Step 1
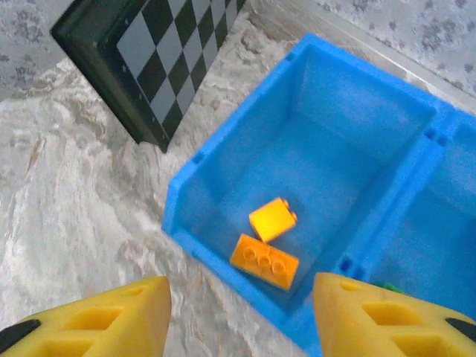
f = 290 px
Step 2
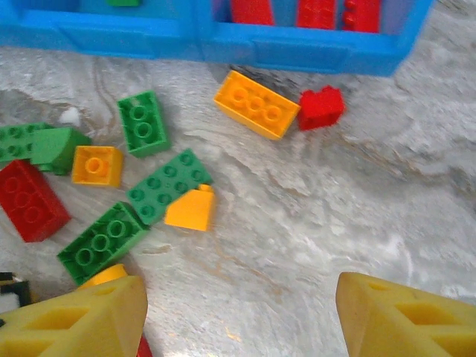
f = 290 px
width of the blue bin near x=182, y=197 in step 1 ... 153 mm.
